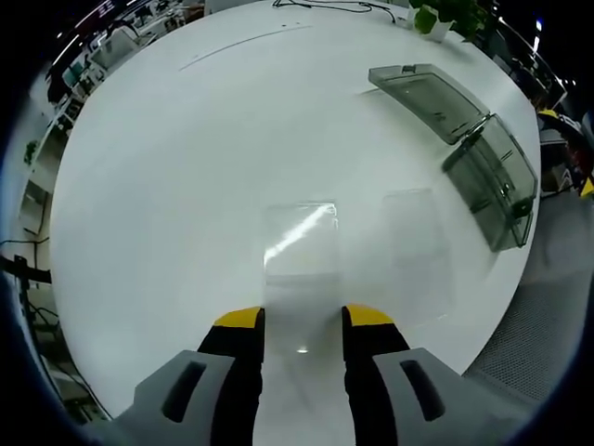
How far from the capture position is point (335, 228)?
0.454ft

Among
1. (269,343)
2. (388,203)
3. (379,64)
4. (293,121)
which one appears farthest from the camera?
(379,64)

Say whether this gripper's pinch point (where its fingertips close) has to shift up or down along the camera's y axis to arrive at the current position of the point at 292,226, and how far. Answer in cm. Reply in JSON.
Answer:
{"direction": "up", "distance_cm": 5.6}

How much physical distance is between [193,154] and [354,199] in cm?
15.0

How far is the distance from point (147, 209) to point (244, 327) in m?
0.149

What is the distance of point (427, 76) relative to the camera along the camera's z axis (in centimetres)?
17.5

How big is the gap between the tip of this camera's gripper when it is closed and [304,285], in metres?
0.020

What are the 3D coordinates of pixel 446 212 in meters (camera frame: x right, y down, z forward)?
(0.132, -0.009, 0.141)

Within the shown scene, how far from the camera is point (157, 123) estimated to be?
0.575 ft

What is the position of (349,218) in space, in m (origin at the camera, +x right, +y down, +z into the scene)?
(0.035, -0.002, 0.140)

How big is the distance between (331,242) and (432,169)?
0.126m

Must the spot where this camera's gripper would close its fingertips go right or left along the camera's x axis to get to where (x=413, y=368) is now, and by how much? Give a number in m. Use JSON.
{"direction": "right", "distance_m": 0.038}

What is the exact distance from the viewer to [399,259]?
132 mm

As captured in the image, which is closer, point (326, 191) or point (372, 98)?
point (326, 191)

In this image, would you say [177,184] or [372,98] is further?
[372,98]

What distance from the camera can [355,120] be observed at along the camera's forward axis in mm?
167

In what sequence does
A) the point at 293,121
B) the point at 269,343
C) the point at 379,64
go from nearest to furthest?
the point at 269,343
the point at 293,121
the point at 379,64

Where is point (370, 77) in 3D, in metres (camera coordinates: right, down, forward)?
(0.073, -0.151, 0.153)

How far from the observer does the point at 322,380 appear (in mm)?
107

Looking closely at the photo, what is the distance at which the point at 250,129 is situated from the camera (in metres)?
0.164

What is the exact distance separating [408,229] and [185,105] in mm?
279

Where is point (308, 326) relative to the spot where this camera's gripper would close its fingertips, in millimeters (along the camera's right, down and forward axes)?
(2, 13, 4)

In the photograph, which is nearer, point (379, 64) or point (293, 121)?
point (293, 121)

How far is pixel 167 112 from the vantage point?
0.589ft

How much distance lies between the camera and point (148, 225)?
5.48 inches

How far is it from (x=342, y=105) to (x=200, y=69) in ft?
0.783

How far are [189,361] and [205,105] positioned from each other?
0.777ft
